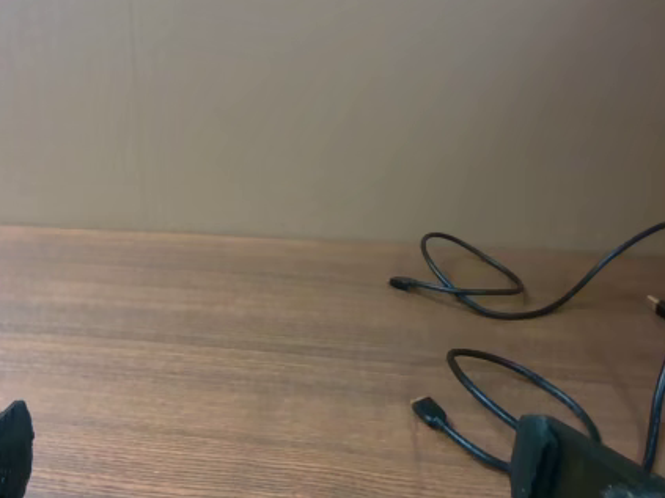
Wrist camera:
Along the camera's viewing axis, the surface at (211, 200) is 62.1cm out.
The distance from the surface at (238, 418) to the surface at (573, 209) is 47.8cm.
The photo places the surface at (573, 209) at a depth of 63.5cm.
Measured point to point, the surface at (38, 8) and the surface at (615, 233) are 71.5cm apart.
The distance between the lens and the surface at (213, 376) is 39.1cm.
